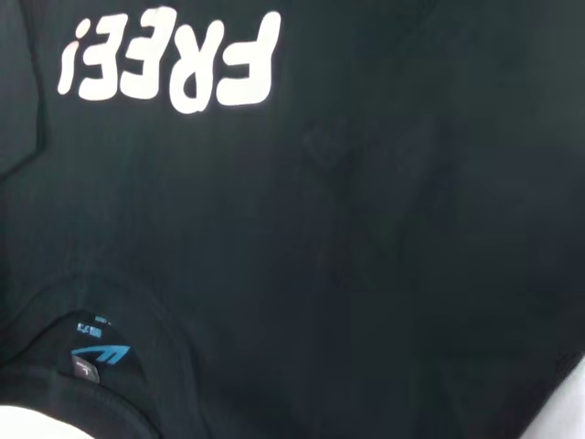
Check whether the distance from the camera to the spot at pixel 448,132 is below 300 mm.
yep
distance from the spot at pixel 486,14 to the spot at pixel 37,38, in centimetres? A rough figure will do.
Approximately 31 cm.
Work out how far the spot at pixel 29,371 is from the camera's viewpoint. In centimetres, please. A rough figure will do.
Estimated at 34 cm.
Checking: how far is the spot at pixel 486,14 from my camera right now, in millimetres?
Looks like 222 mm.
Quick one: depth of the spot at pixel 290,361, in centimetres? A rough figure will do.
The camera is 24 cm from the spot at pixel 290,361.
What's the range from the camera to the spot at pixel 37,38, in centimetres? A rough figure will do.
39 cm or so.
